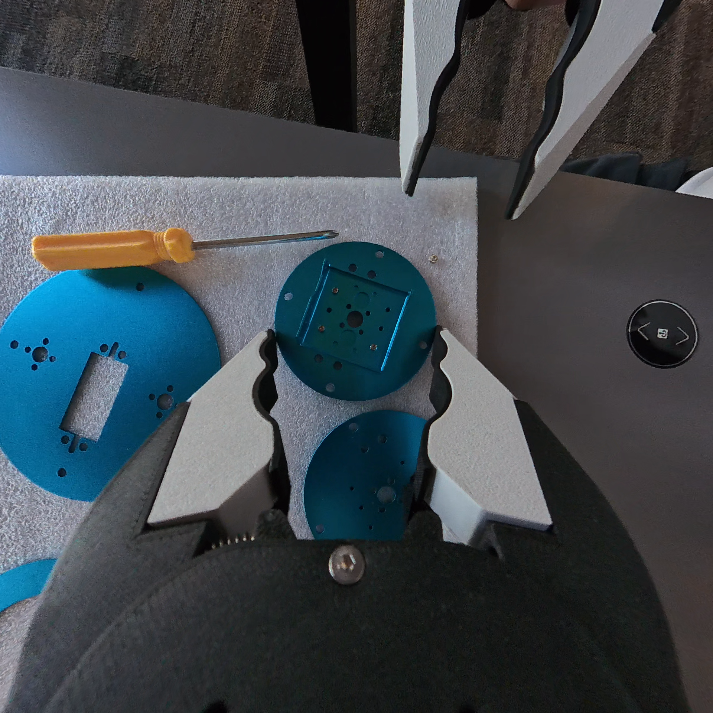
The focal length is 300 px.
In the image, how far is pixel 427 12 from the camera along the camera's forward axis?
0.108 m

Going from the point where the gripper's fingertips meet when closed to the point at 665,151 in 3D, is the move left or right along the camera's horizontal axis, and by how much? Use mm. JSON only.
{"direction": "right", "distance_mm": 920}

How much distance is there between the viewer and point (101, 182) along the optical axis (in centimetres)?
16.2

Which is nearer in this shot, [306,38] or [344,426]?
[344,426]

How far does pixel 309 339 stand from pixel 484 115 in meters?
1.127

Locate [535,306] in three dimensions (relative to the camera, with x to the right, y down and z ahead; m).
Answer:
(0.092, -0.026, 0.155)

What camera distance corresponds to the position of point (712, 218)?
15.6 centimetres

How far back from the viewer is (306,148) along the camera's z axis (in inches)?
6.45

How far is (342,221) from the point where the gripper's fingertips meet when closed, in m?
0.057

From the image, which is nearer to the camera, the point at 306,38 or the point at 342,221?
the point at 342,221

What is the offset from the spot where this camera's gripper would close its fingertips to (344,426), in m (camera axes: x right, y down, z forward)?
(-0.005, 0.048, -0.006)

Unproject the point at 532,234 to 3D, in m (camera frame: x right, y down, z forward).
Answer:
(0.093, -0.064, 0.157)

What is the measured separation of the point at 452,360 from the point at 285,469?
66 mm

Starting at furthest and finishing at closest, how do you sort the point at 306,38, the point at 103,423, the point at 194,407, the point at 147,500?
the point at 306,38, the point at 103,423, the point at 194,407, the point at 147,500

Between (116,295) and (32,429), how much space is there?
7.8 centimetres

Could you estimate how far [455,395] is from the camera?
0.300ft

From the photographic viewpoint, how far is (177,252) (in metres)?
0.145

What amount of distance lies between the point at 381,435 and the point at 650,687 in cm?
11.0

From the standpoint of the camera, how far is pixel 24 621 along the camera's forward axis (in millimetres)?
145

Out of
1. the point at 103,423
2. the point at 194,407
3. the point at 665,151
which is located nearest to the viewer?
the point at 194,407

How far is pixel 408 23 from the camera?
11.3 cm

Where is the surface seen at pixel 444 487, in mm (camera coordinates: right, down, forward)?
(20, 30, 68)

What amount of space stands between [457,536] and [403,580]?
2.7 cm

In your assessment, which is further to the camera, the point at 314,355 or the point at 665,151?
the point at 665,151

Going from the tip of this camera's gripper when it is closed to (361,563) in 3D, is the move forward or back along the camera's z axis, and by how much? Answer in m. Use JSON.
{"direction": "back", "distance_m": 0.102}

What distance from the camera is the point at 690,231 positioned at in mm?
156

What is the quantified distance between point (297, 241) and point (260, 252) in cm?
2.1
